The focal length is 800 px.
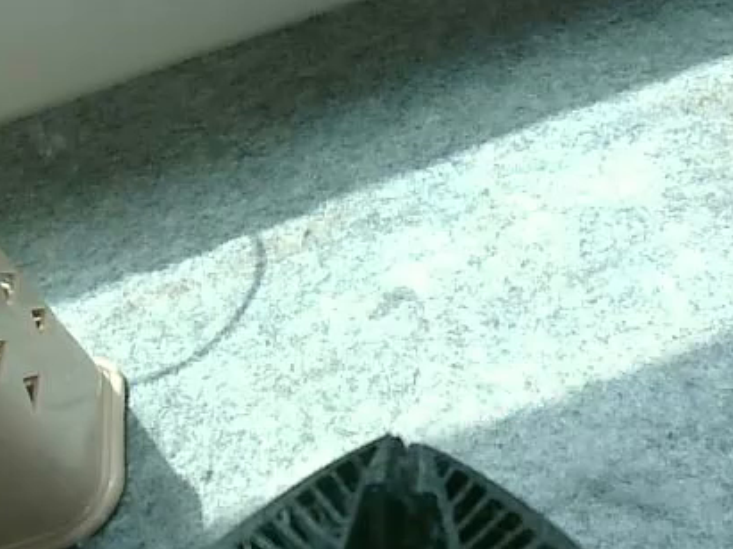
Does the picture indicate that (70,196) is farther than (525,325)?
Yes

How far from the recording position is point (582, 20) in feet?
1.23

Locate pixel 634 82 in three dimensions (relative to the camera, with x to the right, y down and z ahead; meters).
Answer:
(0.114, -0.082, 0.336)

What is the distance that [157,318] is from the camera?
0.31 m

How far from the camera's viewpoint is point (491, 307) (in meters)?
0.27

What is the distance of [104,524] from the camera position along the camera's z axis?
252mm

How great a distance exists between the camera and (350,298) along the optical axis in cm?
29.1

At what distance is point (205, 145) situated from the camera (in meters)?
0.38

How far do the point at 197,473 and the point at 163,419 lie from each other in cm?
2.7

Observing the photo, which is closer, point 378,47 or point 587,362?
point 587,362

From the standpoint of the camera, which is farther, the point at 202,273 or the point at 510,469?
the point at 202,273

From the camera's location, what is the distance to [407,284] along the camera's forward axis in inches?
11.36

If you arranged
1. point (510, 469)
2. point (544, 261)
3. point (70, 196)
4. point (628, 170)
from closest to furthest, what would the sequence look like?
point (510, 469), point (544, 261), point (628, 170), point (70, 196)

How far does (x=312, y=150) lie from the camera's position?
35.7cm

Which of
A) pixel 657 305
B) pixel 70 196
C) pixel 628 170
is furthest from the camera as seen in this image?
pixel 70 196

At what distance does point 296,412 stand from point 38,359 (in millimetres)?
76

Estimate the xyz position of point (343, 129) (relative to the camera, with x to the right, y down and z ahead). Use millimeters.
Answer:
(-10, -64, 363)

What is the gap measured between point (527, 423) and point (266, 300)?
0.367 feet

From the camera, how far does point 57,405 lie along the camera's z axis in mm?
244

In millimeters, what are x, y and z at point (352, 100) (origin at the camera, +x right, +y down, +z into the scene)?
(-6, -80, 376)

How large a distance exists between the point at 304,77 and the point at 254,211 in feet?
0.31

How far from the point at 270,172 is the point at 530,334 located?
14.8 cm

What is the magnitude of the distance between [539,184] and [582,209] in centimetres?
2.2
